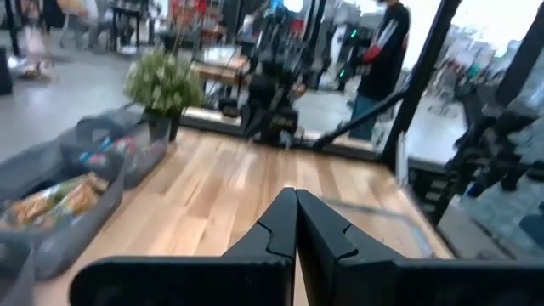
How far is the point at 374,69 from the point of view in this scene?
2214 millimetres

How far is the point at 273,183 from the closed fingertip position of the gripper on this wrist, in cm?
53.4

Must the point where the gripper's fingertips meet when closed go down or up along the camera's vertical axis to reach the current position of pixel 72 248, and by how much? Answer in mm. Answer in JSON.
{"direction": "down", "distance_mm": 100}

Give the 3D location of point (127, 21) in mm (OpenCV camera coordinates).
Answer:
(-2415, -2196, 4478)

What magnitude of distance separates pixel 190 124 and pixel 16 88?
12.059ft

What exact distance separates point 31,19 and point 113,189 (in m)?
4.71

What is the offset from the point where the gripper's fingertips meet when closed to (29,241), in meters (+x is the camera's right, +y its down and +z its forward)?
(-0.260, 0.069, 0.168)

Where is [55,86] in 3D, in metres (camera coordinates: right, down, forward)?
(-2.831, -0.895, 3.528)

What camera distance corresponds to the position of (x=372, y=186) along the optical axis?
72.6 cm

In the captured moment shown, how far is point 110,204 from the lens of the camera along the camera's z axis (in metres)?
0.43

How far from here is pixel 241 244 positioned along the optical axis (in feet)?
0.21

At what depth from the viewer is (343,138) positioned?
38.07 inches

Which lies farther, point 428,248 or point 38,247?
point 428,248

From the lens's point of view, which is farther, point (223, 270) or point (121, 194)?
point (121, 194)

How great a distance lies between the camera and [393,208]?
639 millimetres

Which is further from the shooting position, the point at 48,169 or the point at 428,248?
the point at 428,248

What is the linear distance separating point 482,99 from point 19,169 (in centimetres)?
115.3

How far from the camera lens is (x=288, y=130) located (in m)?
0.67

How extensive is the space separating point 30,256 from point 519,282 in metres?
0.38

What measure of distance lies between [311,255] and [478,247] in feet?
9.87

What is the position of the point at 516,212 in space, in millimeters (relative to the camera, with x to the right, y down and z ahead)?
(2116, 503, 2376)

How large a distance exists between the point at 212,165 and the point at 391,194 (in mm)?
459

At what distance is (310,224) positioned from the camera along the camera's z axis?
77 mm

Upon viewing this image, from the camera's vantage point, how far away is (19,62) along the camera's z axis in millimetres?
3569

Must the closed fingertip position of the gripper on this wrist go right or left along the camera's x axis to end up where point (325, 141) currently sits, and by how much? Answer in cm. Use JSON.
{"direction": "right", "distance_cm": 15.2}

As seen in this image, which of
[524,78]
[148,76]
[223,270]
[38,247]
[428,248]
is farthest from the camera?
[524,78]

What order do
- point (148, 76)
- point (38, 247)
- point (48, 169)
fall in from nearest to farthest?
point (38, 247) < point (48, 169) < point (148, 76)
